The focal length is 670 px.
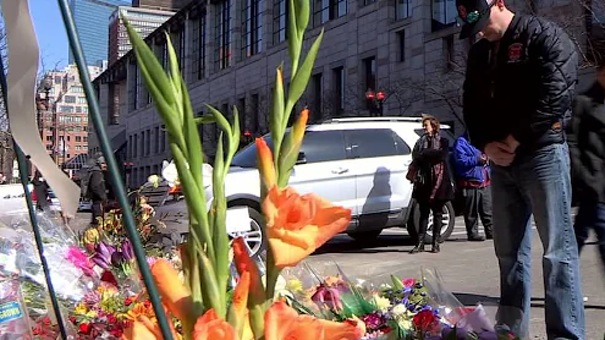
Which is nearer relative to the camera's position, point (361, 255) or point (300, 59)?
point (300, 59)

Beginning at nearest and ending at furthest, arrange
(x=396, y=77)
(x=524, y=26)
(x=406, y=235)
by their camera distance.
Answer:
(x=524, y=26) < (x=406, y=235) < (x=396, y=77)

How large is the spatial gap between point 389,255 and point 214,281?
25.3 ft

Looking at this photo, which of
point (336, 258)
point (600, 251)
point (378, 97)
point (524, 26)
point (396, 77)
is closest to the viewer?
point (524, 26)

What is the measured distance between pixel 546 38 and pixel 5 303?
99.4 inches

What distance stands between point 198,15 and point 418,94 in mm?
31604

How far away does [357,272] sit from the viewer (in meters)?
6.52

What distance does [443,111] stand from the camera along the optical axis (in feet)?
97.8

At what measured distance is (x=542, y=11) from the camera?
24.4 metres

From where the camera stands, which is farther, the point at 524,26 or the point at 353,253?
the point at 353,253

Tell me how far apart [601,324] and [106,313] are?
317 cm

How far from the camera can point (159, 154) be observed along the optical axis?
60.3 meters

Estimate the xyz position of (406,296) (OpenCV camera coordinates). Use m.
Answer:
(0.32, 0.39, 2.06)

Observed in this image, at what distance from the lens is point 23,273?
2019 millimetres

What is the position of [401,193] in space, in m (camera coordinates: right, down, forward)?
(1.36, 0.33, 9.13)

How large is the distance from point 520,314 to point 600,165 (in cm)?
290

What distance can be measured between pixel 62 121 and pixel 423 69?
114ft

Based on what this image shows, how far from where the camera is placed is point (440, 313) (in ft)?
6.01

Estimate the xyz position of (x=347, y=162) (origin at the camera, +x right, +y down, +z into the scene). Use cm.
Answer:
(61, -11, 894)

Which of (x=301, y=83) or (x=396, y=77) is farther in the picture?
(x=396, y=77)

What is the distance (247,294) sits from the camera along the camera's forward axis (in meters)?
0.71

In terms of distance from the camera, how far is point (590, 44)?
861 inches

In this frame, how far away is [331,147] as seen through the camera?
29.5 feet
